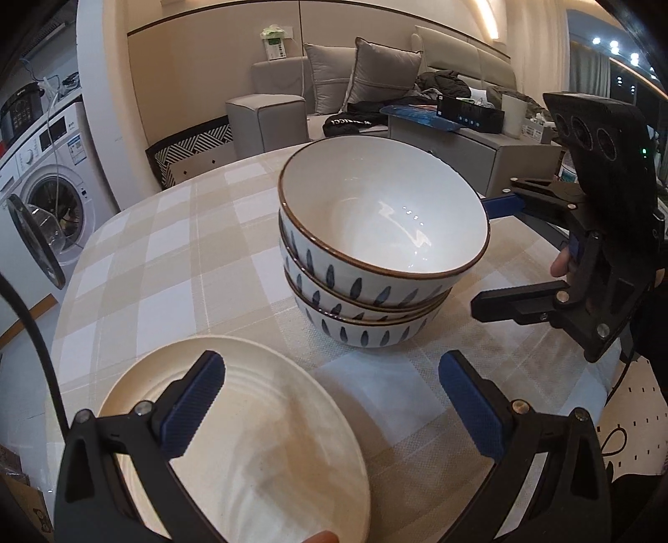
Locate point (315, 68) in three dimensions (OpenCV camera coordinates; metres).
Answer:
(-0.088, -1.138, 1.045)

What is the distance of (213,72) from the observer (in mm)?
982

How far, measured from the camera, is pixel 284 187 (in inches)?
4.89

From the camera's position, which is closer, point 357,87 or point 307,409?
point 307,409

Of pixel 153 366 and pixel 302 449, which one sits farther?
pixel 153 366

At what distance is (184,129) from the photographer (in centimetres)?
114.0

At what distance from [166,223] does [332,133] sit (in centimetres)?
75.2

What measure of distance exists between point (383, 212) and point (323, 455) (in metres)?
0.16

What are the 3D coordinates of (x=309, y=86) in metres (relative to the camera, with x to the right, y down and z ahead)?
(-0.127, -1.102, 1.170)

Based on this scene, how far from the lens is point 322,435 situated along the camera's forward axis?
0.13 metres

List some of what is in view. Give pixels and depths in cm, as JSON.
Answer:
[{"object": "cream plate", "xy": [259, 439], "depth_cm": 14.2}]

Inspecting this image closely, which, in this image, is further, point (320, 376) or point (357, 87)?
point (357, 87)

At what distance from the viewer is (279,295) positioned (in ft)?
0.76

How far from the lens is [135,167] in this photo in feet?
2.57

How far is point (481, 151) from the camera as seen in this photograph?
50.7cm

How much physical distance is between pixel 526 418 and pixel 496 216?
16.8 centimetres

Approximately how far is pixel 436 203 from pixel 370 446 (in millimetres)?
165

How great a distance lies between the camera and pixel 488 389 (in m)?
0.07
